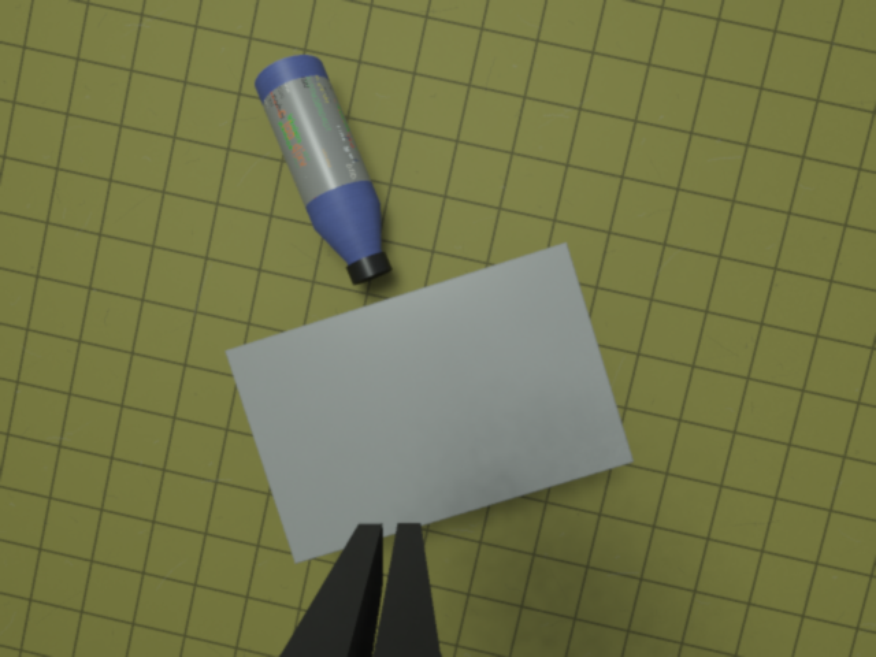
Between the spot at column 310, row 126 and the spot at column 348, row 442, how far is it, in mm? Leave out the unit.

204

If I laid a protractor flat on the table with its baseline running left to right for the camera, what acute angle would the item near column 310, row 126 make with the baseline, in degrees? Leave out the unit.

68

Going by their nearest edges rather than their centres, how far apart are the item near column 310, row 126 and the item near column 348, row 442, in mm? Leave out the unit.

19

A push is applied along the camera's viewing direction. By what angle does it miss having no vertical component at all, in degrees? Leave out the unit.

87

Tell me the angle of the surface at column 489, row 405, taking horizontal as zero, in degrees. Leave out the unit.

0

